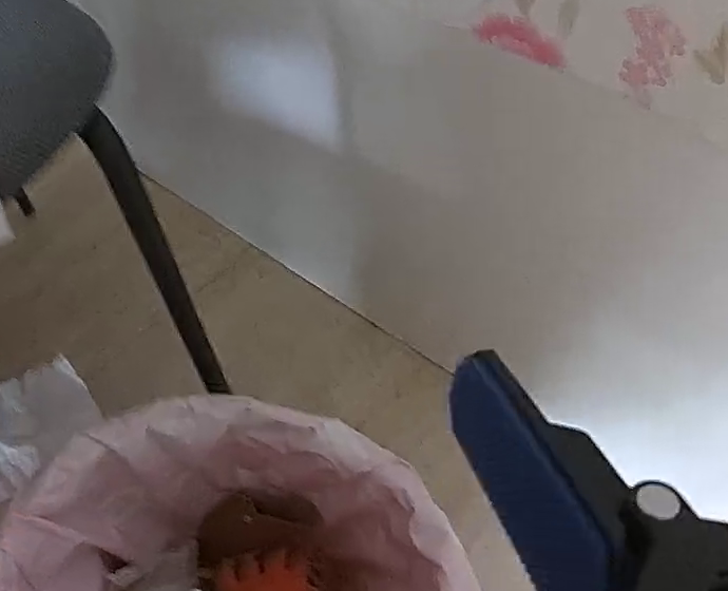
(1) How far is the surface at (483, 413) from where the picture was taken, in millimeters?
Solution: 109mm
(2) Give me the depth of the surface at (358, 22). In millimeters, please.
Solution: 516mm
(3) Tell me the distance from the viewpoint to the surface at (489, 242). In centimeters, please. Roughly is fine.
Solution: 59cm
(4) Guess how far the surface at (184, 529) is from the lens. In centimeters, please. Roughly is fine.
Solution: 48cm
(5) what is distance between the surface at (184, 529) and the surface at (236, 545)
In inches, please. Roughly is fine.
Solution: 2in
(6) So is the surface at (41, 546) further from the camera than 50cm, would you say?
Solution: no
